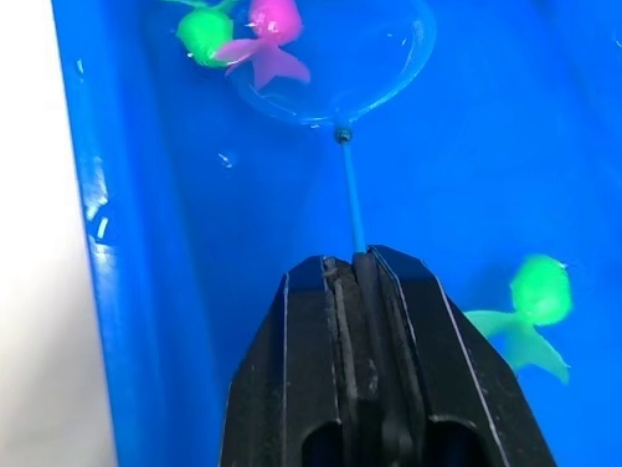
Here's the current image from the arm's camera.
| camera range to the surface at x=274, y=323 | 69 mm |
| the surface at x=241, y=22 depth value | 170 mm |
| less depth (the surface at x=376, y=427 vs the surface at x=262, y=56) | the surface at x=376, y=427 |
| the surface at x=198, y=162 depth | 160 mm |
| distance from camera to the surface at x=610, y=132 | 175 mm |
